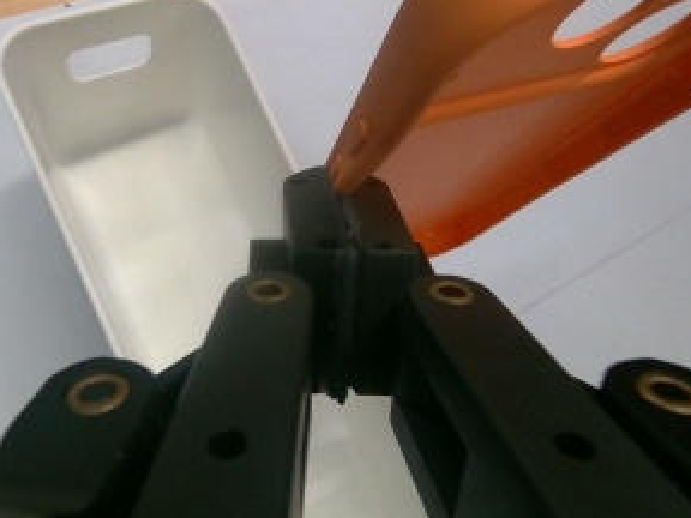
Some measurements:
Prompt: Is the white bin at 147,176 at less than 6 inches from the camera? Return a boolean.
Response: False

